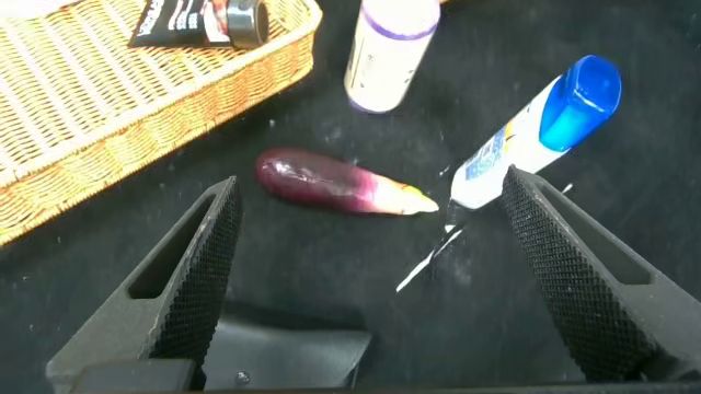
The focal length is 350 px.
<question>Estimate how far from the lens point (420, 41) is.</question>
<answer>roughly 28.6 centimeters</answer>
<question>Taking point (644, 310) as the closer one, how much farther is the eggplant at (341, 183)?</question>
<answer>roughly 23.4 centimeters</answer>
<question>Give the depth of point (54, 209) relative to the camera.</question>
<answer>roughly 28.4 centimeters</answer>
